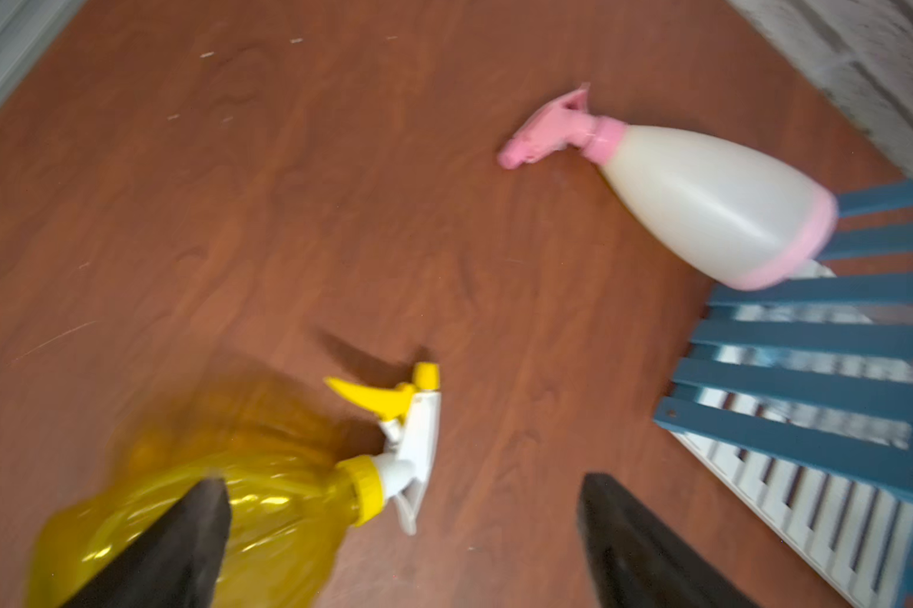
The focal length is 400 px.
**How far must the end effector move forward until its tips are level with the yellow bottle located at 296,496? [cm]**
5.8 centimetres

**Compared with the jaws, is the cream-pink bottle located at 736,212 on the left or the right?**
right

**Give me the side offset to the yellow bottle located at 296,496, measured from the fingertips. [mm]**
left 52 millimetres

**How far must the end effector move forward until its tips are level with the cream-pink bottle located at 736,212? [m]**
0.186 metres

